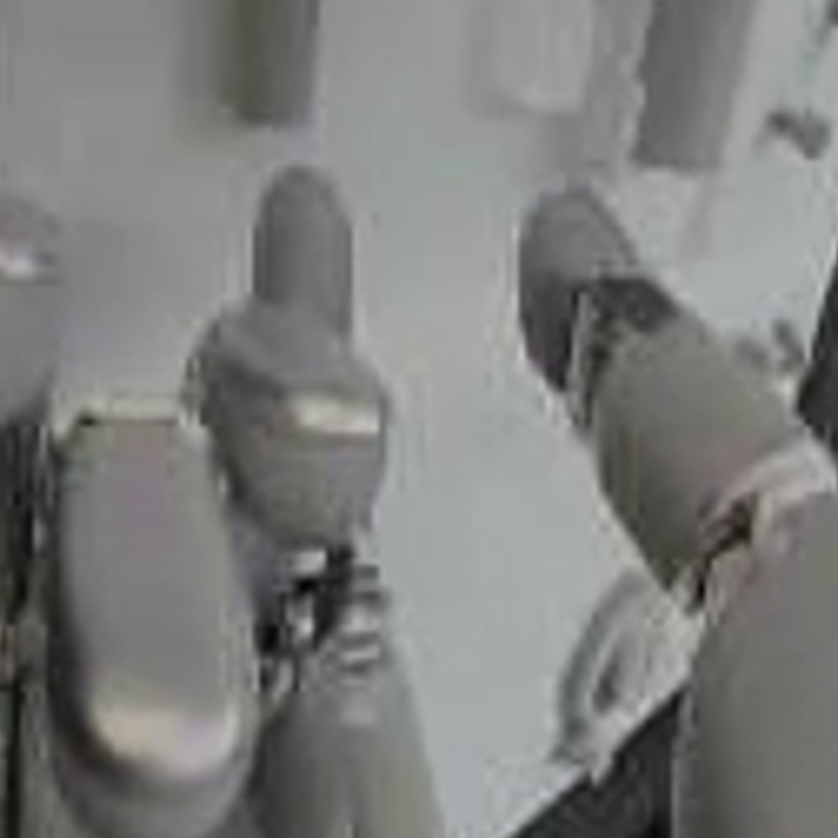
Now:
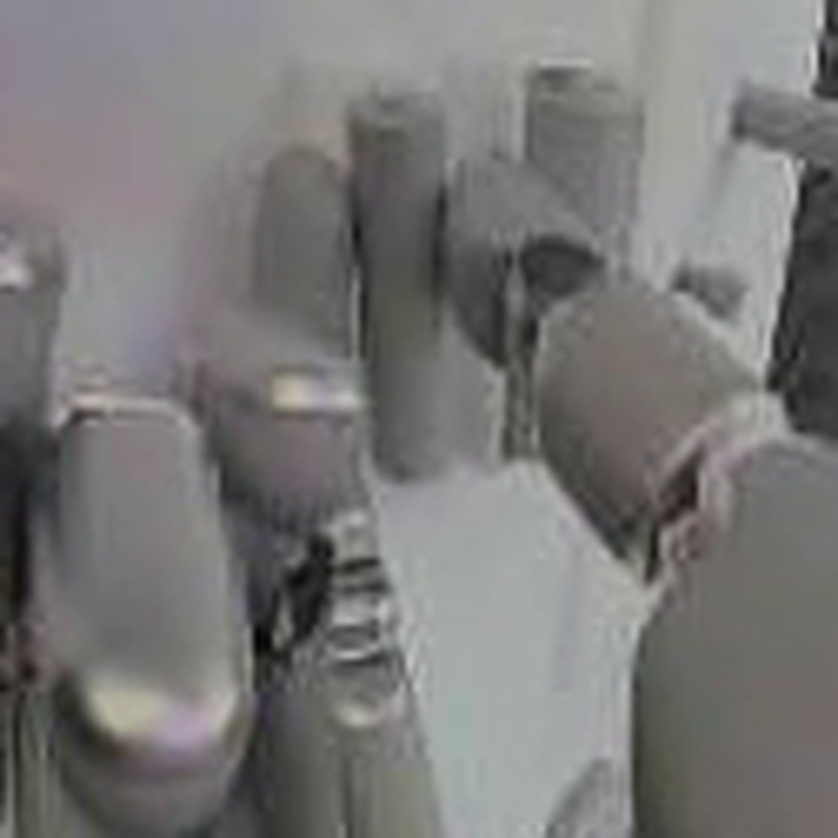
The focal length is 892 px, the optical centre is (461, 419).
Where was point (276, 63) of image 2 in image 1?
out of view
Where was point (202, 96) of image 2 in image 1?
out of view
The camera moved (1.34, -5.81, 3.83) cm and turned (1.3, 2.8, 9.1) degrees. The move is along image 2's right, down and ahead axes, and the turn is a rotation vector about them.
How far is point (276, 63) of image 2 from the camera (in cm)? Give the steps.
Same point in image 1: out of view, so can't triangulate
Depth by eye ≈ 13.0 cm
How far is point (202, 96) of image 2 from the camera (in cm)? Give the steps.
Same point in image 1: out of view, so can't triangulate
Depth by eye ≈ 12.1 cm
